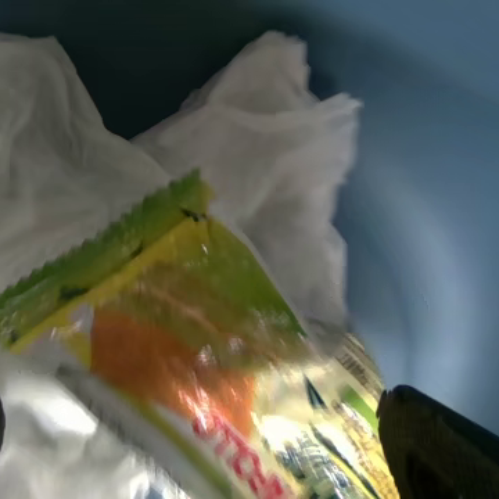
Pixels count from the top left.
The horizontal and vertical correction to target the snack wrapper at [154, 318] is 0.7 cm to the left and 1.8 cm up.
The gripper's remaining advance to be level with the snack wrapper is 0.8 cm.
